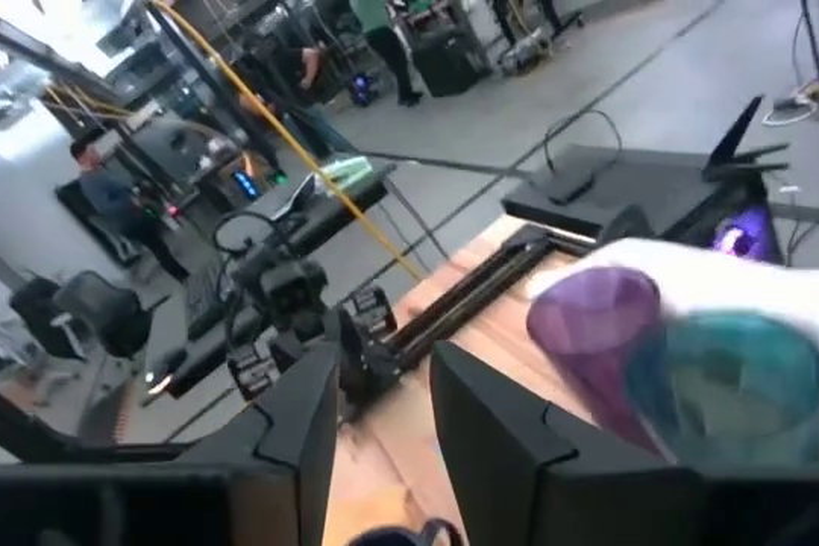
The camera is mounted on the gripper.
**Question:** If the image were flipped top-to-bottom, would the purple tumbler seen at (596,313) lie to the left or right of the cup seen at (724,373)?
Options: left | right
**Answer:** left

**Question:** Would at least one of these be false in the camera view: 'the purple tumbler seen at (596,313) is right of the gripper', 'the gripper is left of the purple tumbler seen at (596,313)'?
Options: no | yes
**Answer:** no

